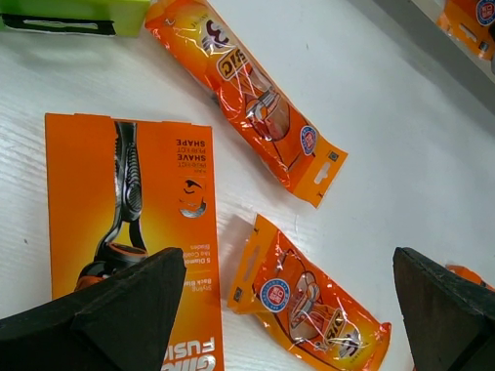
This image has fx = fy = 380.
> Is the orange packet at <304, 309> or is the orange box at <130, 184> the farther one from the camera?
(a) the orange box
(b) the orange packet
b
> How wide is the orange packet at <304, 309> where the fingers would close on it?
(a) 0.068 meters
(b) 0.032 meters
(c) 0.145 meters
(d) 0.311 meters
a
